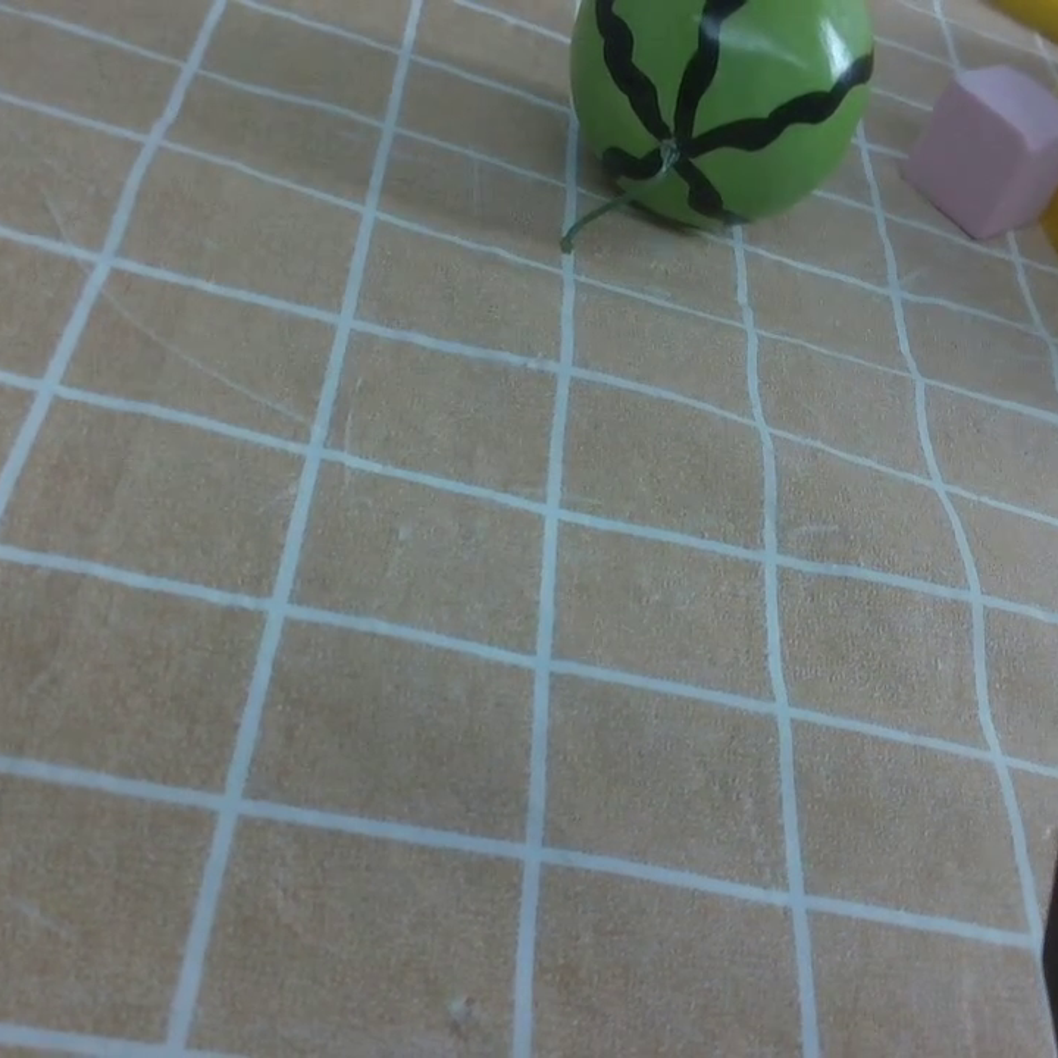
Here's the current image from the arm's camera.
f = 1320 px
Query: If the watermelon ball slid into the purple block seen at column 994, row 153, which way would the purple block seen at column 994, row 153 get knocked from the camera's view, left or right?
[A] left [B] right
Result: B
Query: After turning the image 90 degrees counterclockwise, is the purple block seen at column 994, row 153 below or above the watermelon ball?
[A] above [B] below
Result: A
